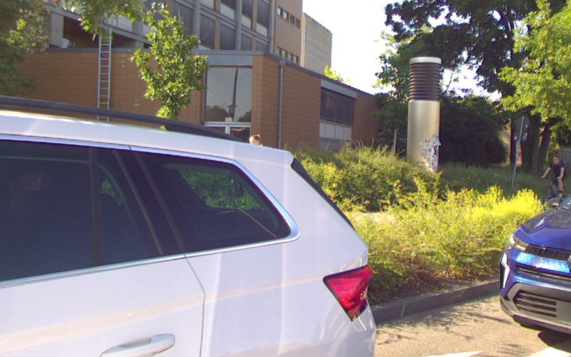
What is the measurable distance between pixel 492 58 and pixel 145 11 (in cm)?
3022

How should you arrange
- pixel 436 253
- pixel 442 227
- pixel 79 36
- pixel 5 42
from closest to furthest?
pixel 436 253 → pixel 442 227 → pixel 5 42 → pixel 79 36

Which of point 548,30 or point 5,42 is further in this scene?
point 5,42

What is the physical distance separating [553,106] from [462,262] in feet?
17.6

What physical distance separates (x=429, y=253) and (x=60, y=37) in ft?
87.1

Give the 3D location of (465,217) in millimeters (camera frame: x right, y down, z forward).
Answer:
(2637, 539, 8818)

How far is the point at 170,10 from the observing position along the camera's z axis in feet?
16.4

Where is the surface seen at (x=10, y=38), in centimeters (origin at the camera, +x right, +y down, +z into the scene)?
(-952, -466, 2105)

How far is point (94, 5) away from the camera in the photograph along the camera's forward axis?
4385 mm

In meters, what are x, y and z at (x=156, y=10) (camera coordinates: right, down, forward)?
(-1.05, -1.32, 4.91)

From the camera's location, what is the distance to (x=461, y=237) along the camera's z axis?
7757 millimetres

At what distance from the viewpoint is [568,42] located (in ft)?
34.5

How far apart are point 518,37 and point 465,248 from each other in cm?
532

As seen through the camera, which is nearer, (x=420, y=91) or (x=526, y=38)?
(x=526, y=38)

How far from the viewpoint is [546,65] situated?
36.1ft

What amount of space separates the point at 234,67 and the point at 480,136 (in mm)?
22947

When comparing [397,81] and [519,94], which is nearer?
[519,94]

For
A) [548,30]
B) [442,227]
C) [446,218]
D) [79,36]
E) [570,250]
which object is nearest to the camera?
[570,250]

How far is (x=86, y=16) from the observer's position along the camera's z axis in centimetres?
451

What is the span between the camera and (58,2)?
439cm

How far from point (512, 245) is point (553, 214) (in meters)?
0.45

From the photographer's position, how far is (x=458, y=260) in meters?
7.55

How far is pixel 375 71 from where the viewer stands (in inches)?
881
